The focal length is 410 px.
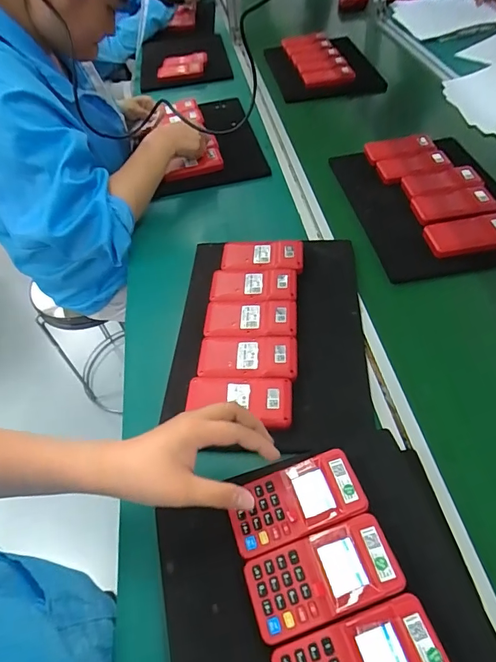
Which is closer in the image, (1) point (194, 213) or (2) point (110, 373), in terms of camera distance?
(1) point (194, 213)

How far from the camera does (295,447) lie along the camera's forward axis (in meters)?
0.46

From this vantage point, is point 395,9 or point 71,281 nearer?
point 71,281

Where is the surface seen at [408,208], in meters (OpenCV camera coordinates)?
(0.254, -0.193, 0.655)

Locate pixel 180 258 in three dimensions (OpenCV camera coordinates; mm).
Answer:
(-121, -131, 746)

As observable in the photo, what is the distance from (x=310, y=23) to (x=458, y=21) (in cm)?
56.0

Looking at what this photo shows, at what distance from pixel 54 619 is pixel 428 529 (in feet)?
1.07

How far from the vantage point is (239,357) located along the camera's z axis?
20.33 inches

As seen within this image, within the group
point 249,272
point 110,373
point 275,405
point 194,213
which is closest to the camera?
point 275,405

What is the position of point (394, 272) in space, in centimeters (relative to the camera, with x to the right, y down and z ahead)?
(21.0, -8.4, 59.3)

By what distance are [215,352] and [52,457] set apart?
0.24 meters

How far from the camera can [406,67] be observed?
1.14m

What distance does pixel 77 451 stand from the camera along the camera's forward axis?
13.11 inches

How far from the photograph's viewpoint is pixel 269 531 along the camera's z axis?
1.210 feet

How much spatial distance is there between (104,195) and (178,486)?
0.49m

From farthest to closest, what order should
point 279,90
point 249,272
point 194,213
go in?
point 279,90
point 194,213
point 249,272

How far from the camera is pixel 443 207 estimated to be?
636 millimetres

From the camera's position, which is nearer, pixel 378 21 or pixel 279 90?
pixel 279 90

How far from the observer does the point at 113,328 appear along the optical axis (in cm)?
152.5

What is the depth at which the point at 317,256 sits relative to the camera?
626 mm

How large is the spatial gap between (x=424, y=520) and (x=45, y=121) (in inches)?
28.10

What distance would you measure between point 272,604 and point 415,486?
7.13 inches

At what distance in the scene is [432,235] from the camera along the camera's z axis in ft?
2.00
